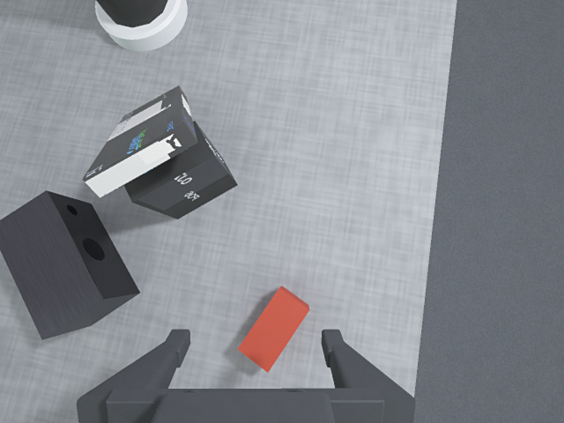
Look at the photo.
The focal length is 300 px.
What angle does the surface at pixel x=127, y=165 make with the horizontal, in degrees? 44
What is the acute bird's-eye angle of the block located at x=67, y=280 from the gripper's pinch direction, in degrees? 56
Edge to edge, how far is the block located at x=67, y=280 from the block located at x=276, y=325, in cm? 10
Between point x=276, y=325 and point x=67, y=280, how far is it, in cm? 16
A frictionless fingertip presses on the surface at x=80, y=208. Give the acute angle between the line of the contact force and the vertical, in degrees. 89
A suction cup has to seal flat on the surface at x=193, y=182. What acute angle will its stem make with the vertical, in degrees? 90
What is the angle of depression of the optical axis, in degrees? 79
